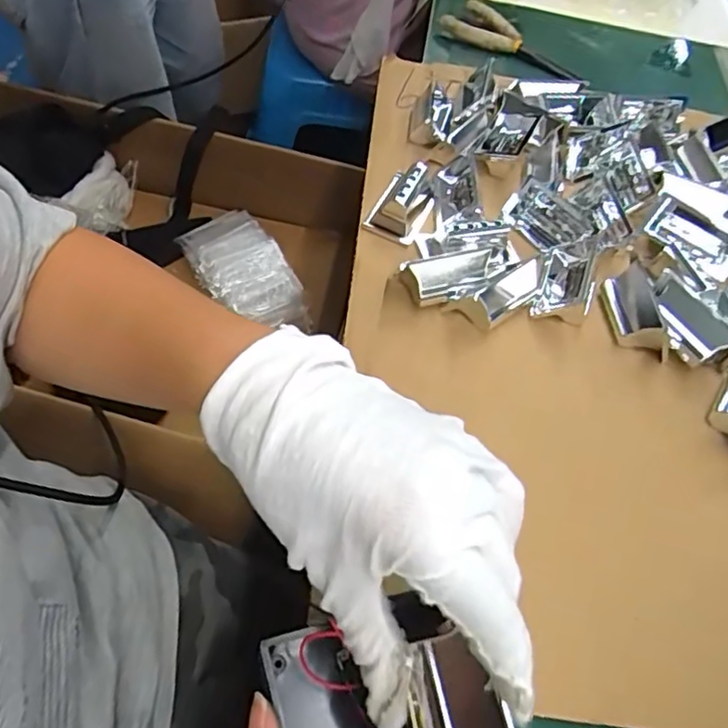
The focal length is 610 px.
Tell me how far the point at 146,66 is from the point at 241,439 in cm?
67.6

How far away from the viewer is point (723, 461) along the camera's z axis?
1.207ft

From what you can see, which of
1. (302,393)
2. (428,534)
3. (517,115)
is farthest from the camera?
(517,115)

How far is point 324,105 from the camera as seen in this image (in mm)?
995

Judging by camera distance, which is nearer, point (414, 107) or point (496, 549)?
point (496, 549)

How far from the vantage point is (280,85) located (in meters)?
1.002

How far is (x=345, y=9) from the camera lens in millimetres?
889

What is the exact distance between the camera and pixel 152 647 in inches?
15.71

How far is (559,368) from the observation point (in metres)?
0.388

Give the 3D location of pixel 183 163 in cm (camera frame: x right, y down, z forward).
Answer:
(-25.2, -27.9, 81.3)

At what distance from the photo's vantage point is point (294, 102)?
1.019 m

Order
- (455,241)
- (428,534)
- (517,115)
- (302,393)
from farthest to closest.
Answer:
1. (517,115)
2. (455,241)
3. (302,393)
4. (428,534)

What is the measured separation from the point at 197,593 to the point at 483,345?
26.2 cm

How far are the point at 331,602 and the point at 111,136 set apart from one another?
75.1 centimetres

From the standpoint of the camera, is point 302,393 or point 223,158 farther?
point 223,158

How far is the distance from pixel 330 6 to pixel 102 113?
387 millimetres

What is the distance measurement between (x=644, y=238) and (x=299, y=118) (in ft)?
2.474

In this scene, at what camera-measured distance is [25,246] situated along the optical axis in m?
0.300

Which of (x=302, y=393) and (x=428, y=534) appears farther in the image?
(x=302, y=393)

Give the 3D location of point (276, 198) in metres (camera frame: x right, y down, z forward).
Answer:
(-0.120, -0.225, 0.806)

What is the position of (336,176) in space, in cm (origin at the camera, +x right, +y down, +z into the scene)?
(-3.7, -23.8, 75.2)

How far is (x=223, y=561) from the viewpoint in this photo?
0.486m

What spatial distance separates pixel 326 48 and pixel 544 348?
2.363ft
